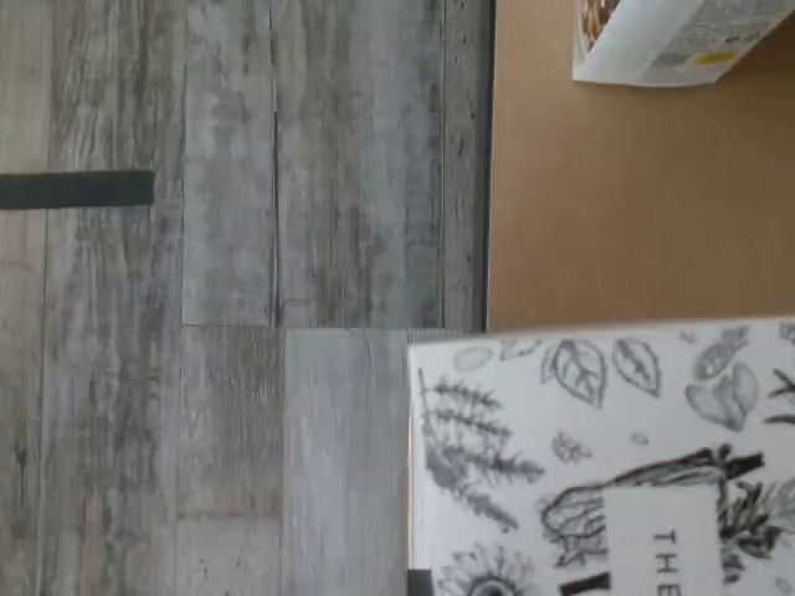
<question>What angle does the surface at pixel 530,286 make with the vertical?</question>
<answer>90°.</answer>
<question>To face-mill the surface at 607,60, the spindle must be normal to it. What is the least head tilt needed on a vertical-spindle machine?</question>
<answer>88°.</answer>
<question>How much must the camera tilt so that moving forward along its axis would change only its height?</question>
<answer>4°.</answer>
